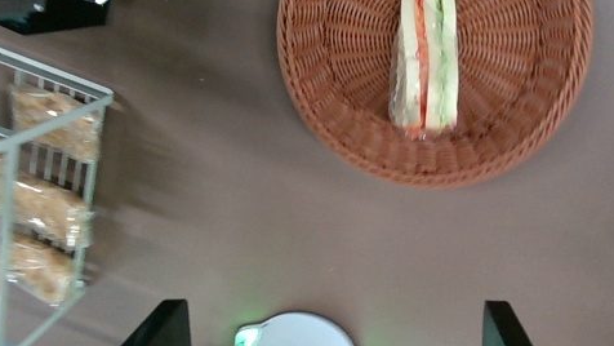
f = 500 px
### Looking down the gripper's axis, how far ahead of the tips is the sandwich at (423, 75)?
28.7 cm.

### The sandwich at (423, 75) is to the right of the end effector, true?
Yes.

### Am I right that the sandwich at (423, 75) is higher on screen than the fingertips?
Yes.

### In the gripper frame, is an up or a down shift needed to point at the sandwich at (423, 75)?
Up.

